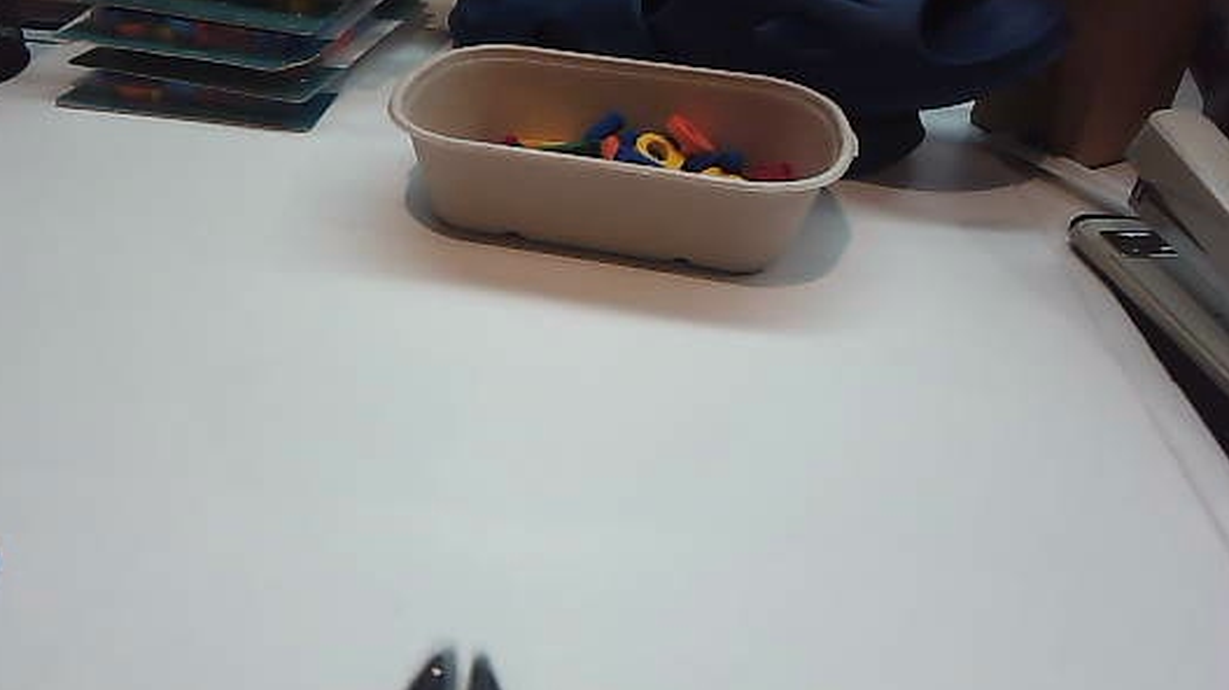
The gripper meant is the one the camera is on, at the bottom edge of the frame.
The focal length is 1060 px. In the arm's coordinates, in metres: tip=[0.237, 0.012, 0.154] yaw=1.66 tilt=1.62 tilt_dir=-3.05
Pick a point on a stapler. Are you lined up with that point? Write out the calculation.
Stapler: at (1197, 231)
Spot straight below the gripper: below the picture
Error right in the picture ~ 0.248 m
Error up in the picture ~ 0.293 m
Picture right, in the arm's axes = (cos(yaw), sin(yaw)) = (cos(1.66), sin(1.66)) = (-0.089, 0.996)
Picture up, in the arm's axes = (-sin(yaw), cos(yaw)) = (-0.996, -0.089)
Move = error right * picture right + error up * picture up = 0.248 * (-0.089, 0.996) + 0.293 * (-0.996, -0.089) = (-0.314, 0.221) m
Target = tip + move = (0.237, 0.012) + (-0.314, 0.221) = (-0.077, 0.233) m
Distance to move = sqrt((-0.314)**2 + 0.221**2) = 0.384 m
Lined up (within 0.02 m)? 0.384 >= 0.02, so no
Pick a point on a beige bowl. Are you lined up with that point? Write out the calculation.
Beige bowl: at (495, 199)
Spot straight below the gripper: below the picture
Error right in the picture ~ -0.018 m
Error up in the picture ~ 0.315 m
Picture right, in the arm's axes = (cos(yaw), sin(yaw)) = (cos(1.66), sin(1.66)) = (-0.089, 0.996)
Picture up, in the arm's axes = (-sin(yaw), cos(yaw)) = (-0.996, -0.089)
Move = error right * picture right + error up * picture up = -0.018 * (-0.089, 0.996) + 0.315 * (-0.996, -0.089) = (-0.312, -0.046) m
Target = tip + move = (0.237, 0.012) + (-0.312, -0.046) = (-0.075, -0.034) m
Distance to move = sqrt((-0.312)**2 + (-0.046)**2) = 0.315 m
Lined up (within 0.02 m)? 0.315 >= 0.02, so no
